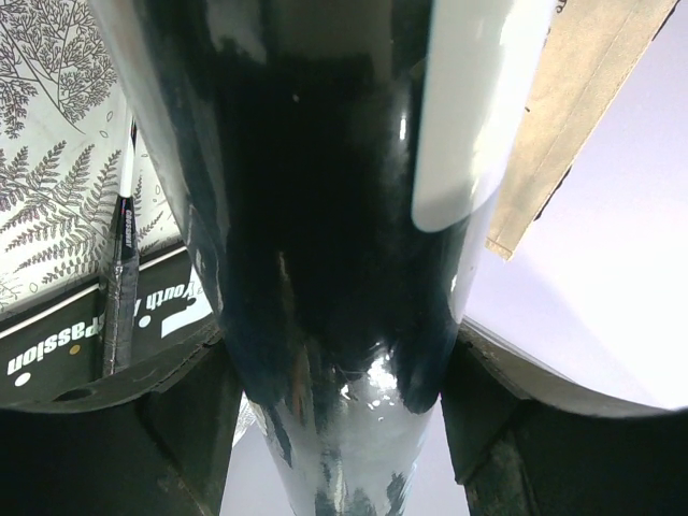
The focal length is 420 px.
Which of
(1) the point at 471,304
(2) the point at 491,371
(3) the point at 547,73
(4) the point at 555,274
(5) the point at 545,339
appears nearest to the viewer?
(2) the point at 491,371

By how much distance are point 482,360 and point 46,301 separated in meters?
0.307

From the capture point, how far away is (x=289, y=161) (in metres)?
0.063

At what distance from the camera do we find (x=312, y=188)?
0.066 meters

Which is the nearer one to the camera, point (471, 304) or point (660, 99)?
point (660, 99)

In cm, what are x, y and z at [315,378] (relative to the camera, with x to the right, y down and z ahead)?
(-0.7, 2.7, 9.7)

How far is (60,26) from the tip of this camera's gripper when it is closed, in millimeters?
216

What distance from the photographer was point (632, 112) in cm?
51.3

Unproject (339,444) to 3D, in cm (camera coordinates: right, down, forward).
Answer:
(-0.2, 5.0, 11.5)

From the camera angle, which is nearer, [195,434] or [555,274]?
[195,434]

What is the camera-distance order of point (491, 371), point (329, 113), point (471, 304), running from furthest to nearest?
point (471, 304) > point (491, 371) > point (329, 113)

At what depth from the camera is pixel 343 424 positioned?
0.109m

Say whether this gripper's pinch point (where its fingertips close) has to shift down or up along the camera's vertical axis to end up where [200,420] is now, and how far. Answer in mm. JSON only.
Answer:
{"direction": "down", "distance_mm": 17}

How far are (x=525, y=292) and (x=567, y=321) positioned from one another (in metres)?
0.099

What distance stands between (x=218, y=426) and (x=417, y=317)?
0.060 meters

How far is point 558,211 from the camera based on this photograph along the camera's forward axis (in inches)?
26.72

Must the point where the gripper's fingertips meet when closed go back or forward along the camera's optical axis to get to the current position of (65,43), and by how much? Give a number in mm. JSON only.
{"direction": "forward", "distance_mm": 74}

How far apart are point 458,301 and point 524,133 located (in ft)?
1.156

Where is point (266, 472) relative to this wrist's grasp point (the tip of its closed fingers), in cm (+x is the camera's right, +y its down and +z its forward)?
(-16.4, 42.1, 72.1)

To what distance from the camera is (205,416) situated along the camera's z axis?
9.9cm

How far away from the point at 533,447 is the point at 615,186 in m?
0.644

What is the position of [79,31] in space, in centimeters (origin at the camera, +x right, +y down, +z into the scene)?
(-14.5, -12.5, 22.5)

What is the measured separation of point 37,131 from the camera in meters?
0.234

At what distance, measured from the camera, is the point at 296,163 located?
0.208 feet

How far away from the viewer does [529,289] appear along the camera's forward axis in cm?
84.9

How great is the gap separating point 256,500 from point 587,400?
930 millimetres

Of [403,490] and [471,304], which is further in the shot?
[471,304]
